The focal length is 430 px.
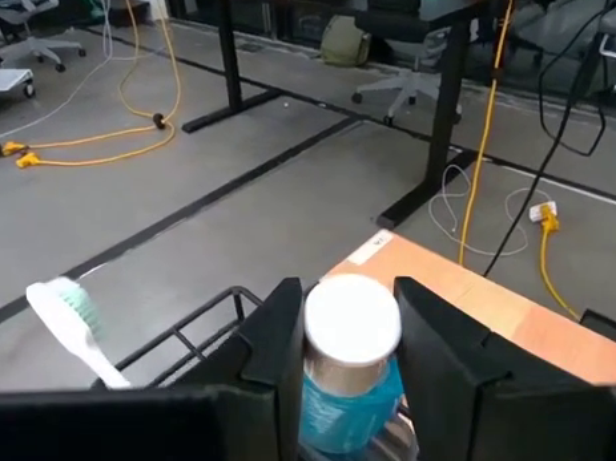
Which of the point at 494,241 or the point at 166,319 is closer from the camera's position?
the point at 166,319

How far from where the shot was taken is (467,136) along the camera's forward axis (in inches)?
90.52

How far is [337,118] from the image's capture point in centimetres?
251.6

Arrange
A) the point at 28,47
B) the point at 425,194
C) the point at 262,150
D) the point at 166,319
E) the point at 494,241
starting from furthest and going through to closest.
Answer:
the point at 28,47, the point at 262,150, the point at 425,194, the point at 494,241, the point at 166,319

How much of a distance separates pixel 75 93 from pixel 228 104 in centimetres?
112.0

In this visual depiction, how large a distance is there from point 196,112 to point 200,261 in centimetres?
136.8

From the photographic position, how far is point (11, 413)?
35 millimetres

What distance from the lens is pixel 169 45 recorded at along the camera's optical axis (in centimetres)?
374.5

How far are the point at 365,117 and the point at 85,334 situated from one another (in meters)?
2.497

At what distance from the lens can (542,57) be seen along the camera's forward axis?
3164mm

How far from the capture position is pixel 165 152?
225.5 cm

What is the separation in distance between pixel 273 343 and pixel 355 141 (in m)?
2.287

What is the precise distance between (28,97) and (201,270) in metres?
2.253

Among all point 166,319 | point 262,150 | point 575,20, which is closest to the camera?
point 166,319

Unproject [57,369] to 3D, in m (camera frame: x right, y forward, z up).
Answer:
(-0.721, 1.251, -0.403)

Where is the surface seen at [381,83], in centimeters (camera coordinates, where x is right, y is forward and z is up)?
(46.1, 270.0, 93.2)

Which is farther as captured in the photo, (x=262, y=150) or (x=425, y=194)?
(x=262, y=150)

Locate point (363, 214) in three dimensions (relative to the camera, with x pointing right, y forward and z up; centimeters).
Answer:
(23.0, 178.1, 6.7)

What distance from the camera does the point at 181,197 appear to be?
6.336ft

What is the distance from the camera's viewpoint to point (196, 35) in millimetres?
3991

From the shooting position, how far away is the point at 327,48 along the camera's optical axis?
3188 millimetres
